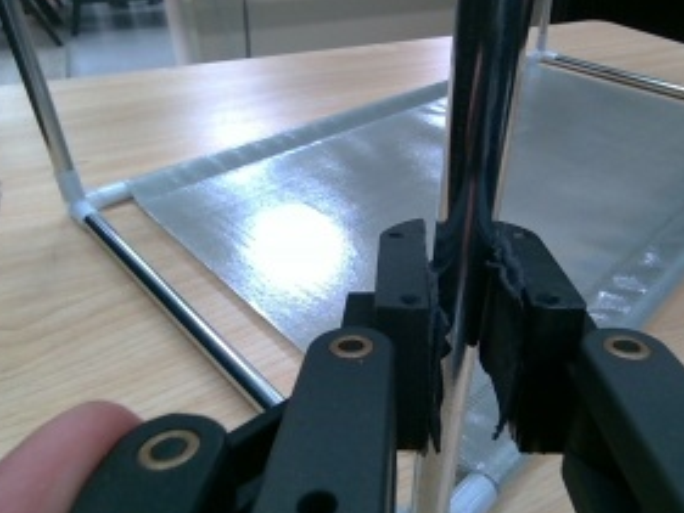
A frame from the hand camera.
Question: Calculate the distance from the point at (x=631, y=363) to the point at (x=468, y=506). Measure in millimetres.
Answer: 114

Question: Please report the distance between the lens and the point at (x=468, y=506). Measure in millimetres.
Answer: 160

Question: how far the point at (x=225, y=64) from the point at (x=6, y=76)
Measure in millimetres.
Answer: 2444

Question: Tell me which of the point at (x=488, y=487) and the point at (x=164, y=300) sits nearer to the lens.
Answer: point at (x=488, y=487)

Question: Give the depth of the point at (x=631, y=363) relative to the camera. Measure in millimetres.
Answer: 66

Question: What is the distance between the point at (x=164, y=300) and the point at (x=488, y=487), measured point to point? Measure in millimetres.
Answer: 161

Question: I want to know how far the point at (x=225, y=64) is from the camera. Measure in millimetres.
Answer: 549

